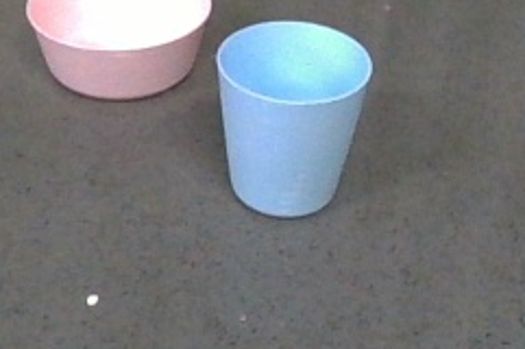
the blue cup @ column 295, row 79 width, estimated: 0.067 m
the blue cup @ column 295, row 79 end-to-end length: 0.104 m
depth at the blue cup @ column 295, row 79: 0.478 m
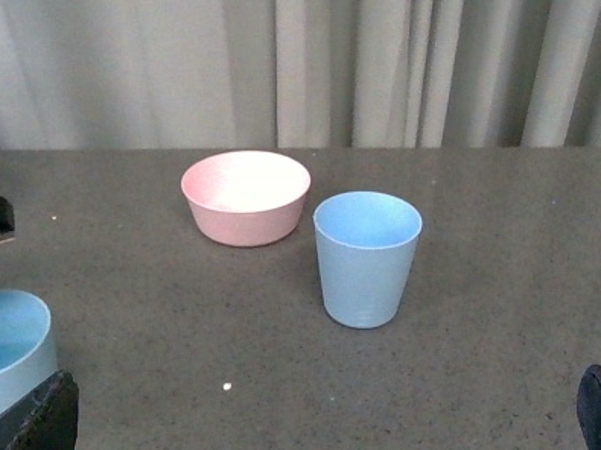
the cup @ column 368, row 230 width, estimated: 0.066 m
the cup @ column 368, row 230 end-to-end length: 0.104 m
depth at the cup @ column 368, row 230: 0.478 m
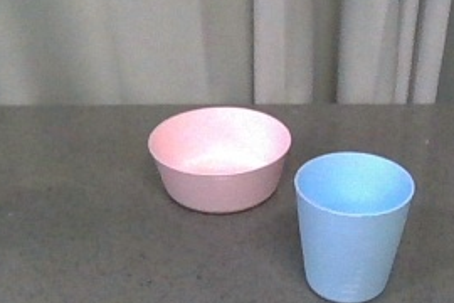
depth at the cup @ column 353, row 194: 0.478 m
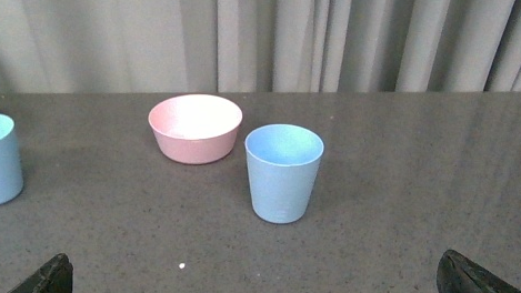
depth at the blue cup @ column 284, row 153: 0.480 m
